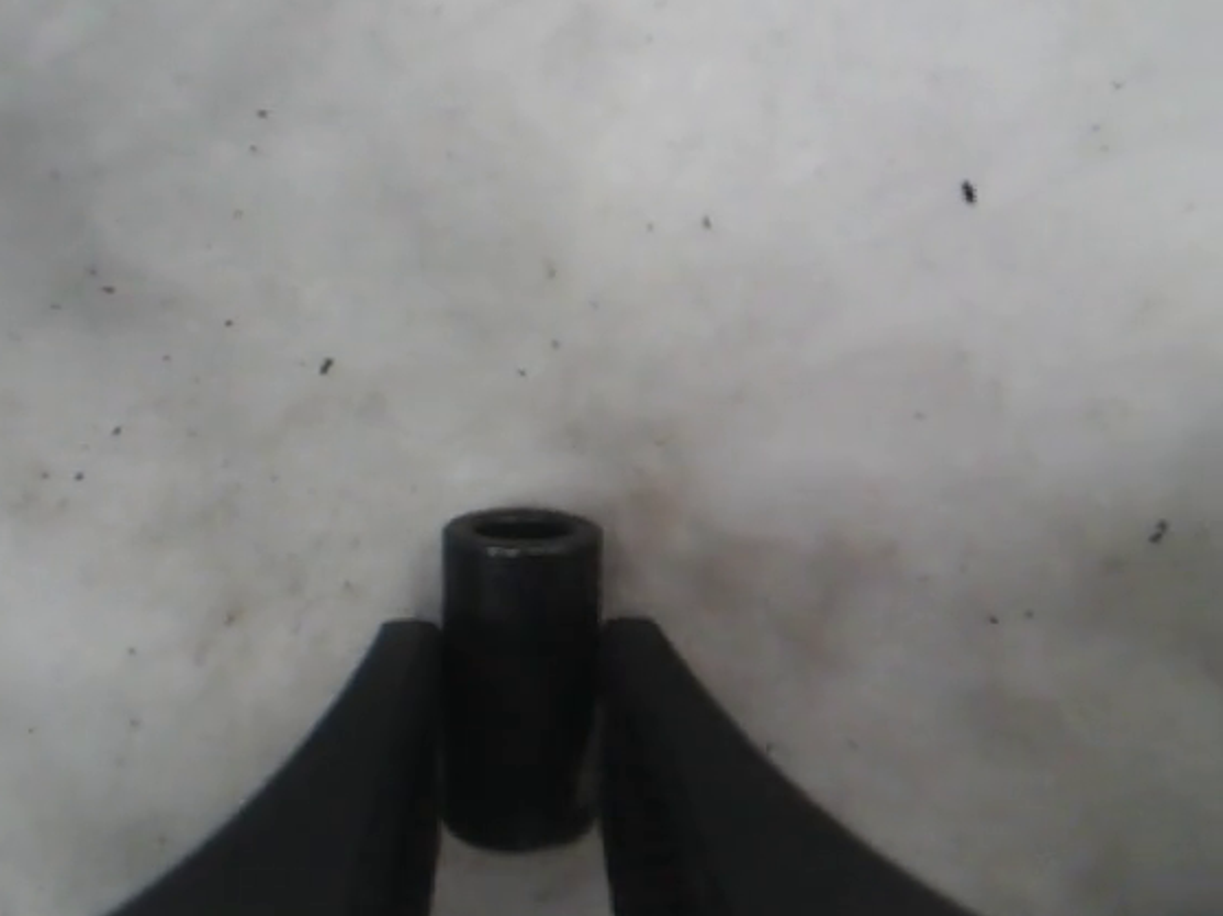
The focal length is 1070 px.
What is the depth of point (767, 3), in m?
0.119
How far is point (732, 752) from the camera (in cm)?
8.8
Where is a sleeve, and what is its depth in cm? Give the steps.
Location: (521, 668)
Edges: (522, 508), (522, 849)
Span in the image = 849 - 508 = 341 px
Physical span: about 3.5 cm
Distance = focal length * physical span / span in the image = 1070 * 3.5 / 341 = 11.0 cm
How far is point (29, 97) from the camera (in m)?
0.125
